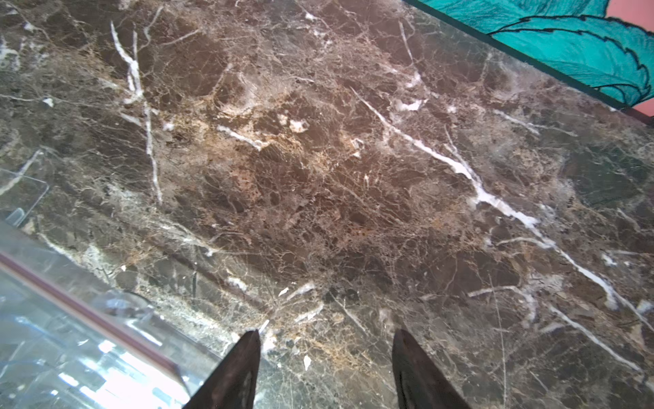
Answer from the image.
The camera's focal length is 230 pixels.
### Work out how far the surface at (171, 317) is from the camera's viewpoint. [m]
About 0.167 m.

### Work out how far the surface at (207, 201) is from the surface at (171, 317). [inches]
About 3.3 in.

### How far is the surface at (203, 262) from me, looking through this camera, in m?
About 0.175 m.

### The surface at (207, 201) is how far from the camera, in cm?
About 18.4 cm.

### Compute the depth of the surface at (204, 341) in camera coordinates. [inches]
About 6.5 in.

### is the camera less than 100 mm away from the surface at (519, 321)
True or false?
False.

